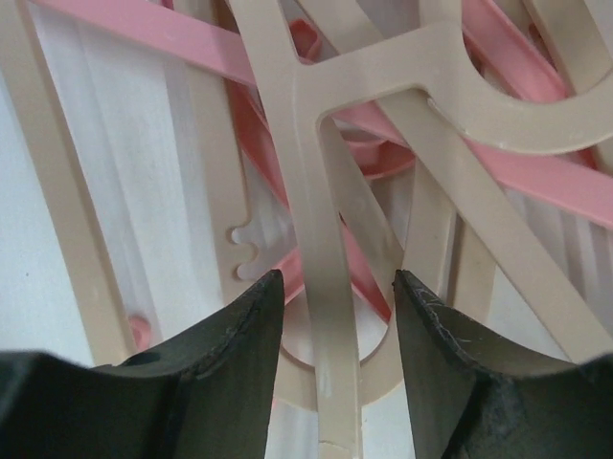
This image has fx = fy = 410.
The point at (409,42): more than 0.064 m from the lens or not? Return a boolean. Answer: True
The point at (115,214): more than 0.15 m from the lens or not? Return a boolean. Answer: True
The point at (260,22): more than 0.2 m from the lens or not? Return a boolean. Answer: False
